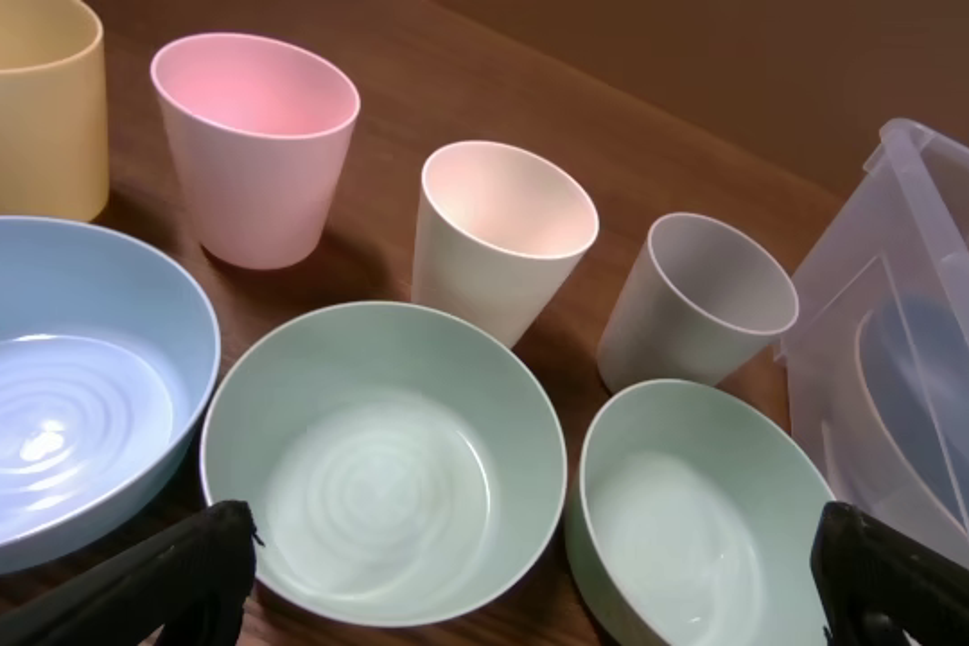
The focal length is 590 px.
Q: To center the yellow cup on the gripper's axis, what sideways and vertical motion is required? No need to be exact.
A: 192 millimeters to the left; 28 millimeters up
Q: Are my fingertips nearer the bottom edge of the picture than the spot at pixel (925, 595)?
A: no
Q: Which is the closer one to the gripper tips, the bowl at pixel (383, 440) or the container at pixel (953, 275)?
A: the bowl
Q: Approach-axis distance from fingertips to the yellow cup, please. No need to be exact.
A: 154 millimeters
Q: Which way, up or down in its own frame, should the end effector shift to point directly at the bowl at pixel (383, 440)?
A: down
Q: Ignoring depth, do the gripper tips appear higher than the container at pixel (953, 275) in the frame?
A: no
